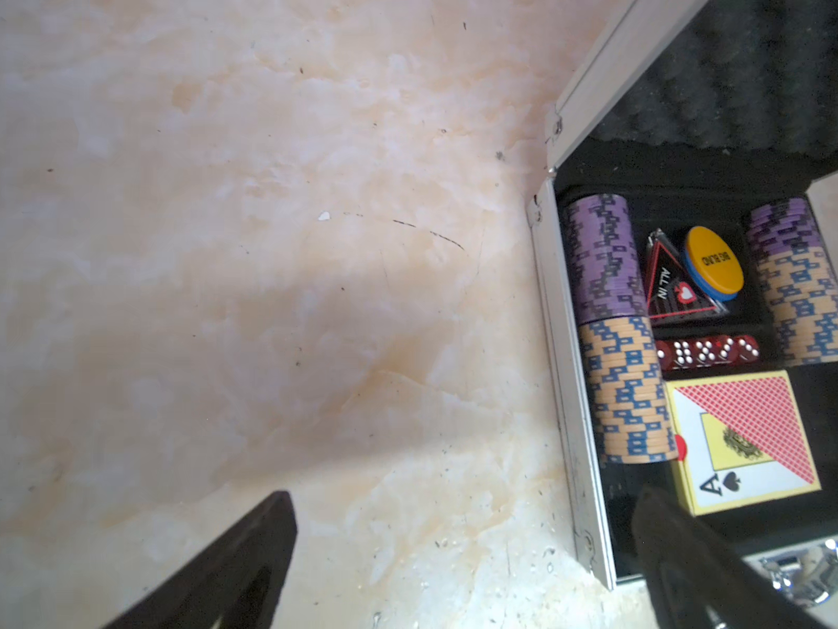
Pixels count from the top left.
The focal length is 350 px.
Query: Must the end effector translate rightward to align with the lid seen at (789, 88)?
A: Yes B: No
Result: A
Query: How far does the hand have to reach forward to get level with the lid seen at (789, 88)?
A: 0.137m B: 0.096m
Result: A
